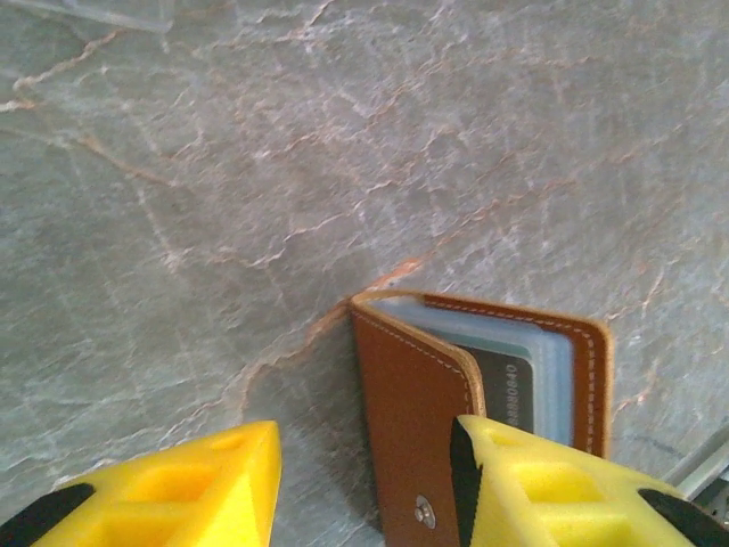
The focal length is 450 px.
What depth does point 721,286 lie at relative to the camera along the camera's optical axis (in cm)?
36.3

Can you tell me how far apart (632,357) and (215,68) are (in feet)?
0.960

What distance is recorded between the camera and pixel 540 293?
0.220m

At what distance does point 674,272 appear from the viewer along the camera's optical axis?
30.9 centimetres

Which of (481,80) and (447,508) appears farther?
(481,80)

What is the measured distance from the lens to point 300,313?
14.6cm

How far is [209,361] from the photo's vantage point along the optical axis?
130mm

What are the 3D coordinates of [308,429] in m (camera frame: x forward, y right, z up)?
(0.152, -0.017, -0.053)

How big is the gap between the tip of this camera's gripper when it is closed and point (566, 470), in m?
0.040

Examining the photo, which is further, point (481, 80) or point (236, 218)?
point (481, 80)

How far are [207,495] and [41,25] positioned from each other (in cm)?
10.7

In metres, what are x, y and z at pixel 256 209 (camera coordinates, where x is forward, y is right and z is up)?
(0.134, -0.030, 0.020)

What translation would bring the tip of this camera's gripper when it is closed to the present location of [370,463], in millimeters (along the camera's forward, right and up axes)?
(76, 3, -37)

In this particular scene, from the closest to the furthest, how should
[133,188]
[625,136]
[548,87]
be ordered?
1. [133,188]
2. [548,87]
3. [625,136]

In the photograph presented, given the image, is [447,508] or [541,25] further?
[541,25]

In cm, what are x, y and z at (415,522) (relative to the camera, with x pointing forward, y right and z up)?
(14.4, 1.8, -8.0)

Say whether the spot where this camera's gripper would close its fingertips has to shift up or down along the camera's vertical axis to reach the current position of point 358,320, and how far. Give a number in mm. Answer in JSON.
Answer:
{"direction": "up", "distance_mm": 19}

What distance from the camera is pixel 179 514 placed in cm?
5.8

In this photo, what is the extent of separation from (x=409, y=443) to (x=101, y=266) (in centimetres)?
9.8

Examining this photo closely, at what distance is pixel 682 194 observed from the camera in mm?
302

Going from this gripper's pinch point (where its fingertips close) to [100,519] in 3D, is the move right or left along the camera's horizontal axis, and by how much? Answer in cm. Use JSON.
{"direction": "left", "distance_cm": 3.5}

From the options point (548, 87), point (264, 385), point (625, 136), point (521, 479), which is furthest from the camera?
point (625, 136)

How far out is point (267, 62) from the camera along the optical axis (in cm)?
13.0

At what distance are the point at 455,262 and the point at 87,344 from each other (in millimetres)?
131

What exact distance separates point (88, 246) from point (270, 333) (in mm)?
56

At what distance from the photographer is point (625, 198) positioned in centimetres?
25.8

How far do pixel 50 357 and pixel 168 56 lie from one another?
0.266 ft
